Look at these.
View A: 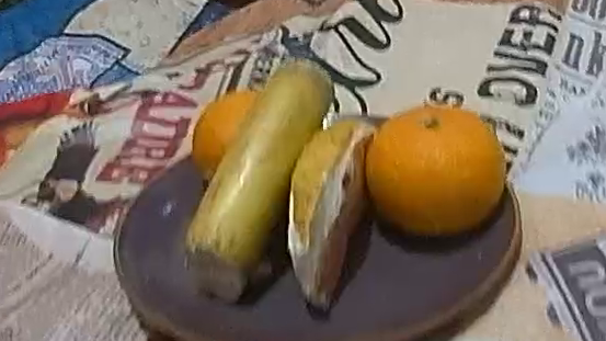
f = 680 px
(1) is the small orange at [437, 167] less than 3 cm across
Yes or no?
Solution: No
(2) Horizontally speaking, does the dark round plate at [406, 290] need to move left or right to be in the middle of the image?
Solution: Left
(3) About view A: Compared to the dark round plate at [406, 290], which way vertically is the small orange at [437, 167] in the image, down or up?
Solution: Up
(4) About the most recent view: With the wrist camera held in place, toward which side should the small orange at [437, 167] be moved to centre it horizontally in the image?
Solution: Left
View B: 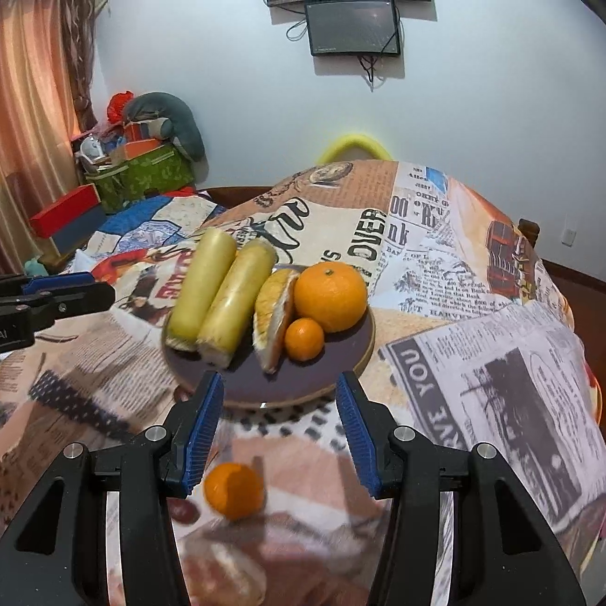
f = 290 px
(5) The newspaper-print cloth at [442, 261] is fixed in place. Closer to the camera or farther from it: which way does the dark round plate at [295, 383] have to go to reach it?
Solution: Farther
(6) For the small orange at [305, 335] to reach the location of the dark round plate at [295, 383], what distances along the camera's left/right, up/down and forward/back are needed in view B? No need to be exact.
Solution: Left: 1 cm, then down: 4 cm, then back: 1 cm
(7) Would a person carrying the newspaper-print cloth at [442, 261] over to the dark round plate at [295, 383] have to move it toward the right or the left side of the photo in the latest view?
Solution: Left
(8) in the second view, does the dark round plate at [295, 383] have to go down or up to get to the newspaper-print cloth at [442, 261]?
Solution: Up
